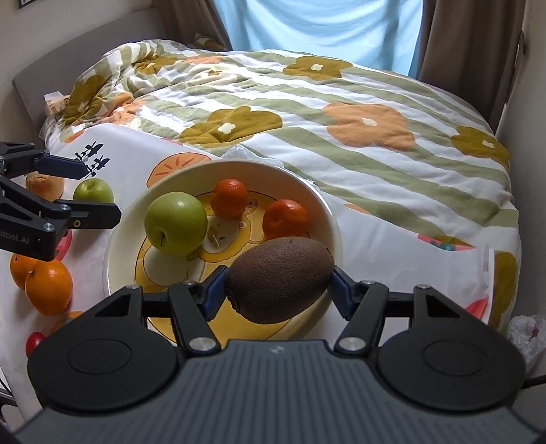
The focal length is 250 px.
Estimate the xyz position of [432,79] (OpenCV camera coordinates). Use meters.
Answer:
(0.779, -0.654, 0.961)

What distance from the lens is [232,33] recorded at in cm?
142.6

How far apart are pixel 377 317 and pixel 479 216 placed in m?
0.558

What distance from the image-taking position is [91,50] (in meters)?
0.942

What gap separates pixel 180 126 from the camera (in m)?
0.768

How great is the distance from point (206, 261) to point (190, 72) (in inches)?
43.39

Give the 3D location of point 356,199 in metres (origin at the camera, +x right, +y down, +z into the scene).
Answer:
(0.164, -0.023, 0.499)

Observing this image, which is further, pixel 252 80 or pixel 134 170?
pixel 252 80

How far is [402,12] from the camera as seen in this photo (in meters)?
0.900

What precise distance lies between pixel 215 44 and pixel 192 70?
0.639 m

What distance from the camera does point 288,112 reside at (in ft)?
2.390

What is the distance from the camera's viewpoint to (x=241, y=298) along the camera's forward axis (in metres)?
0.117

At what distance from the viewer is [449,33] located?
2.404 ft

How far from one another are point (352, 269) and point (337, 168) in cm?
39.5

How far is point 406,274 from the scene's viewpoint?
200mm

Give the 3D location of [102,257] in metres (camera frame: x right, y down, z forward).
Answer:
(-0.188, 0.051, 0.227)

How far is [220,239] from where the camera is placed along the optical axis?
0.230 metres

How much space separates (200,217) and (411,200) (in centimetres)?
44.3

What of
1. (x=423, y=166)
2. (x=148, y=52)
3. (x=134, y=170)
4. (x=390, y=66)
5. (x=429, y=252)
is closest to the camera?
(x=429, y=252)

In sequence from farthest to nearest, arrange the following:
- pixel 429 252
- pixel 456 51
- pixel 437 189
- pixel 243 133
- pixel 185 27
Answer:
1. pixel 185 27
2. pixel 456 51
3. pixel 243 133
4. pixel 437 189
5. pixel 429 252

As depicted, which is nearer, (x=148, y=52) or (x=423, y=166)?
(x=423, y=166)

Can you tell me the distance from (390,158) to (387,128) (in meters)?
0.139

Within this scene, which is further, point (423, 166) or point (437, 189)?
point (423, 166)
